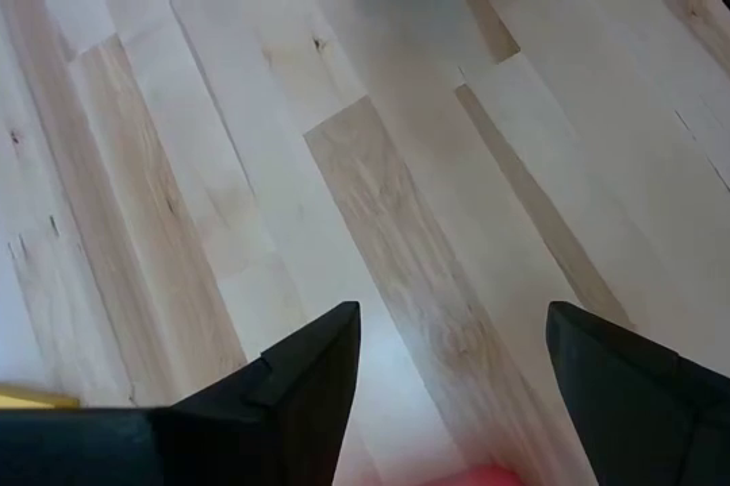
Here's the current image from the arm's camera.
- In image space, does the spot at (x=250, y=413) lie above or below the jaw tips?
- The spot at (x=250, y=413) appears below the jaw tips in the image.
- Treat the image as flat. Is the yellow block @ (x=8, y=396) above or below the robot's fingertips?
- The yellow block @ (x=8, y=396) appears below the robot's fingertips in the image.
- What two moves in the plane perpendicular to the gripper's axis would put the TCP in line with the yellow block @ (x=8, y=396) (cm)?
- Move 25.8 centimeters left and 12.0 centimeters down.
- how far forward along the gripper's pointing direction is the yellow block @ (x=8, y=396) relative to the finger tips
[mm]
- The yellow block @ (x=8, y=396): 119 millimeters.
